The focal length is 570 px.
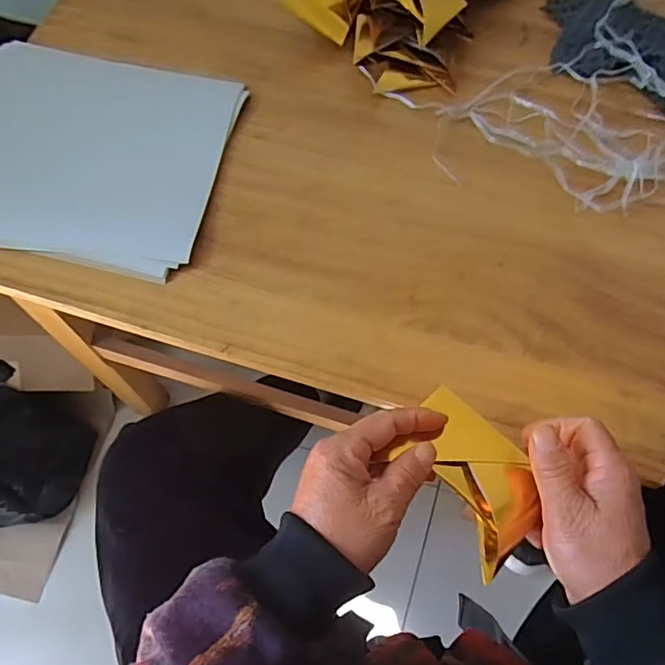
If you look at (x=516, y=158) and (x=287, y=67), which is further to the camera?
(x=287, y=67)

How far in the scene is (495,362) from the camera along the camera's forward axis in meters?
0.444

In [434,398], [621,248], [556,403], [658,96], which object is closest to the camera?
[434,398]

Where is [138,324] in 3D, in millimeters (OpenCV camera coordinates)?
(-156, -3, 475)

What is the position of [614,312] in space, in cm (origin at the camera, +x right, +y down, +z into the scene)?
(23.3, -1.4, 46.2)

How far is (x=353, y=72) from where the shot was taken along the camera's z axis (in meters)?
0.585

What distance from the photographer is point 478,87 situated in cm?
57.6

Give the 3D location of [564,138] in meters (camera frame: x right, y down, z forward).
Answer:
(0.211, -0.171, 0.531)

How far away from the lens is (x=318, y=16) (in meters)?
0.601

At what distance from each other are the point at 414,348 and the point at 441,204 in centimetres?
14.3

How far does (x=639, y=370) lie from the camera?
0.435 meters

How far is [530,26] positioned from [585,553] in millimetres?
539

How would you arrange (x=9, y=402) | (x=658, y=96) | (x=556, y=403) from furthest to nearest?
(x=9, y=402) > (x=658, y=96) > (x=556, y=403)

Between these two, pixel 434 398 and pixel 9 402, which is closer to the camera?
pixel 434 398

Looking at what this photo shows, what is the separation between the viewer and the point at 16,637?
0.782 m

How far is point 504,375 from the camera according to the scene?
441 mm

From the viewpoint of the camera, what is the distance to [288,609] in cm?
25.8

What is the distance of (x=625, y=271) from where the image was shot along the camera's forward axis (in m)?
0.481

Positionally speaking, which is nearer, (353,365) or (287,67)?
(353,365)

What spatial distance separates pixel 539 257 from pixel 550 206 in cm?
5.2

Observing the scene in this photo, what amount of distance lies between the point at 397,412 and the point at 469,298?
17.8 cm

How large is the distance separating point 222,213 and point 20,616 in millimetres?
677

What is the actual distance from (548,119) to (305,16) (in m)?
0.256
